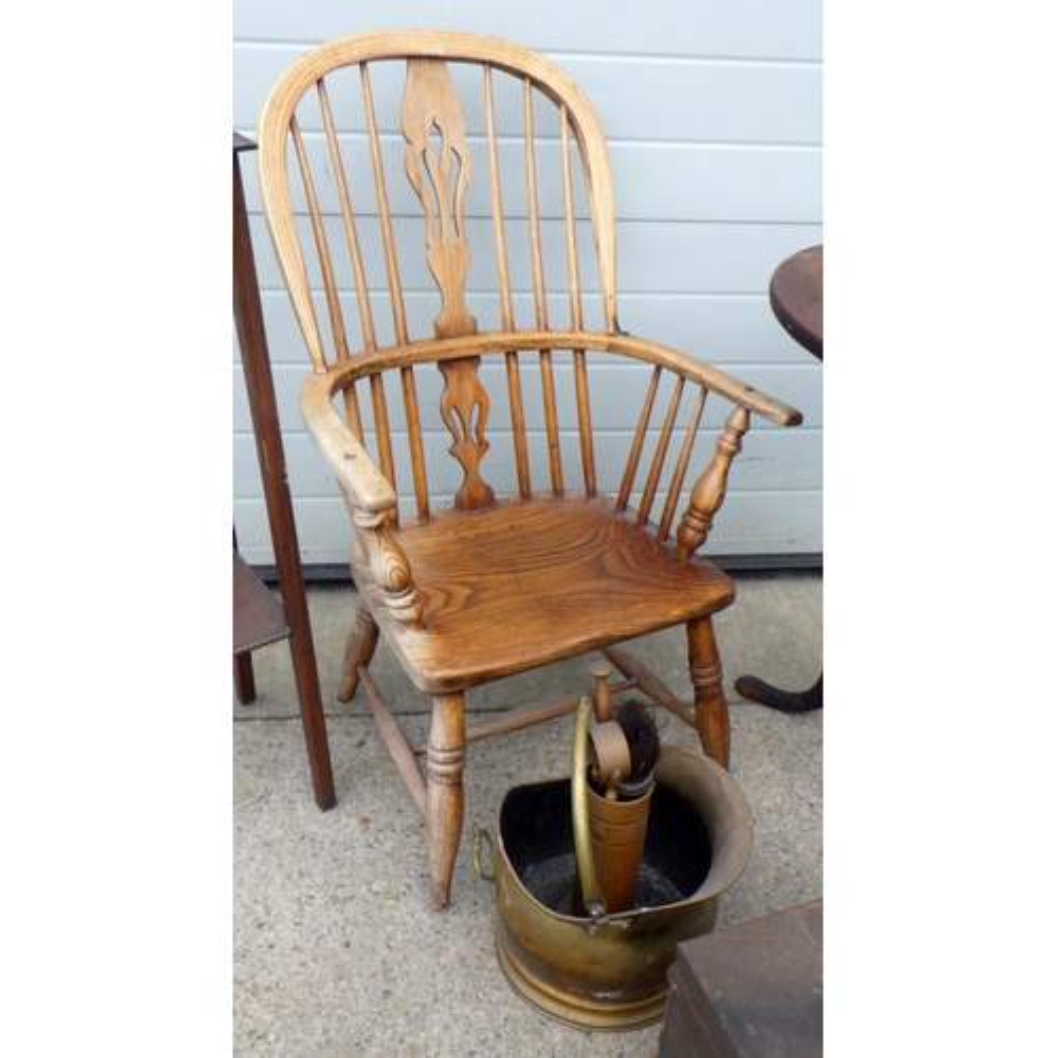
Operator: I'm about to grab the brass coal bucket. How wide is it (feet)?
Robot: Approximately 1.0 feet
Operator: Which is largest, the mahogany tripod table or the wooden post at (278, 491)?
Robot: The wooden post
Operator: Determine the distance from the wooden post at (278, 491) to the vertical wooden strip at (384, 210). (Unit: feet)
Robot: Approximately 1.4 feet
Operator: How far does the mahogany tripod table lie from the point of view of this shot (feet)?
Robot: Approximately 5.7 feet
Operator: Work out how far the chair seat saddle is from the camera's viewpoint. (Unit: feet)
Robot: Approximately 6.1 feet
